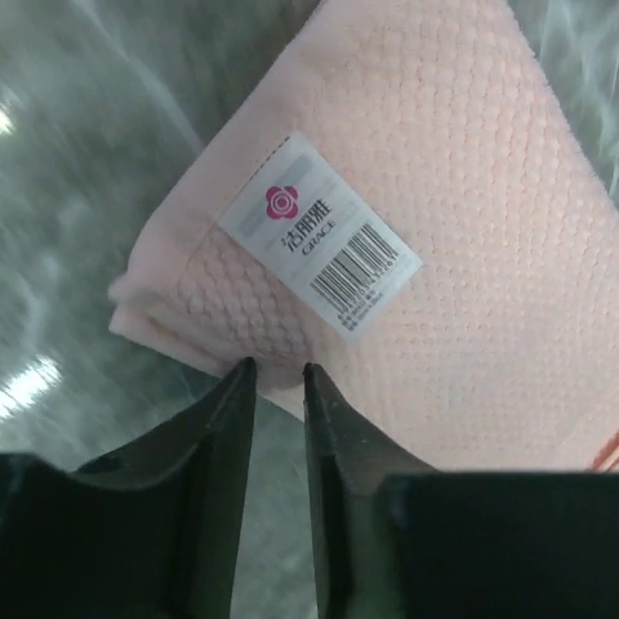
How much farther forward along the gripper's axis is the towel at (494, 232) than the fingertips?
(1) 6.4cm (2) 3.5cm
(2) 3.5cm
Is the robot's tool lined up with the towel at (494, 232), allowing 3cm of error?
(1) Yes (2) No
(2) No
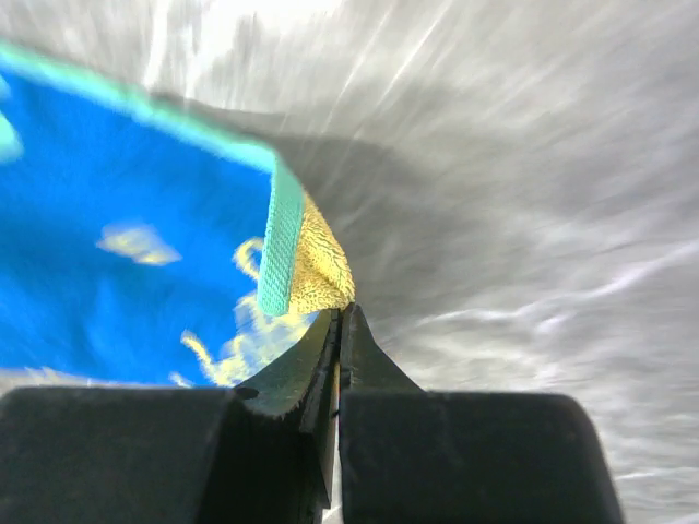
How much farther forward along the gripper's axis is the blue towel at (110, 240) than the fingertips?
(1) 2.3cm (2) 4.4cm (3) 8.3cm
(3) 8.3cm
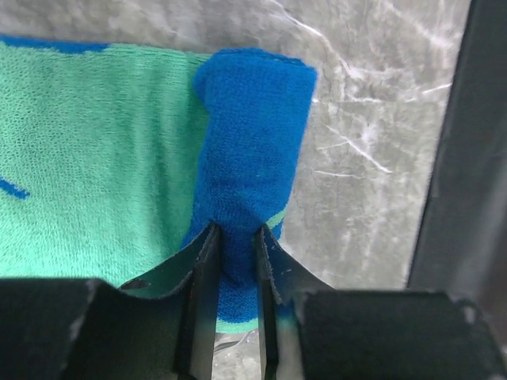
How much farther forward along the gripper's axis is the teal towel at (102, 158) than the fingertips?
1.7cm
